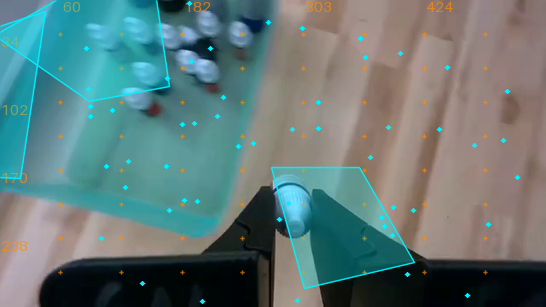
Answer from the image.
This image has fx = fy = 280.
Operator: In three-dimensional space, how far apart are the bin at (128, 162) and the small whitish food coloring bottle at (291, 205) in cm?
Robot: roughly 23.4 cm
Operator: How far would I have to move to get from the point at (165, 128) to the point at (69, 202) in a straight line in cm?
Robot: I get 11.7 cm.
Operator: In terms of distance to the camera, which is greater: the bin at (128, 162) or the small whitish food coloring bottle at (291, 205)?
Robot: The bin, by depth.
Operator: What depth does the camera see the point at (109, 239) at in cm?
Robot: About 26.2 cm.
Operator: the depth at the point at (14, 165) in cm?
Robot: About 27.3 cm from the camera.
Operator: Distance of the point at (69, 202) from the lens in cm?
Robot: Close to 26.8 cm.
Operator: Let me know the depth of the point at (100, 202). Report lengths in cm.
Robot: 26.8 cm from the camera.
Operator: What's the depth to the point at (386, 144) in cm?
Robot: Around 27.9 cm.
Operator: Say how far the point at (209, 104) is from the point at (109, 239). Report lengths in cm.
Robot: Just about 16.2 cm.
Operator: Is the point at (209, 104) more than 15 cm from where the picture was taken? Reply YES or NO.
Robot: YES
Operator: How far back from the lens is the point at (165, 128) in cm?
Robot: Depth: 28.0 cm.
